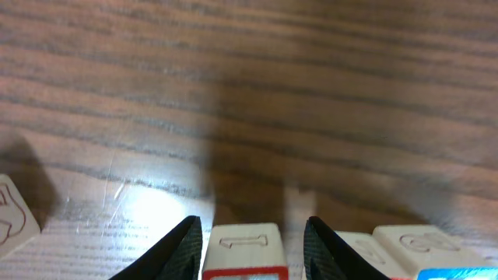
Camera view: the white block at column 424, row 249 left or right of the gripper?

Right

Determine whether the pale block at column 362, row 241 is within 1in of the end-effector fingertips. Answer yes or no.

No

